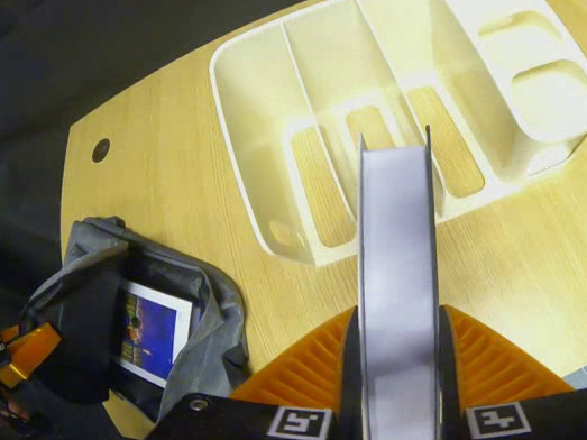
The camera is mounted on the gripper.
For the spot at (x=546, y=128) and the point at (x=397, y=283), whose distance to the camera is larger? Use a full sentence.
Answer: Ranking the spot at (x=546, y=128) and the point at (x=397, y=283) by depth, the farther comes out as the spot at (x=546, y=128).
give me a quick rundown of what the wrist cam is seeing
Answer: A light wood-look tabletop has a cream plastic organizer with several compartments on it, and a dark grey fabric bag or pouch sits open with a white-bordered, blue-patterned item inside. The gripper is holding something pale, flat-faced and upright in the middle of the view. The area beyond the table is dark.
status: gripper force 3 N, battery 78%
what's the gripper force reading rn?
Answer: The gripper force is 3 N.
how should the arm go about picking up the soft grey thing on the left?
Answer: Pinch a fold of the fabric and lift slowly, keeping it upright so the item inside doesn't slide out.
Given the wooden counter at (x=566, y=248) and the spot at (x=318, y=73), return the one farther from the camera. Use a full sentence.
Answer: Comparing how far the wooden counter at (x=566, y=248) and the spot at (x=318, y=73) are from the camera, the farther is the spot at (x=318, y=73).
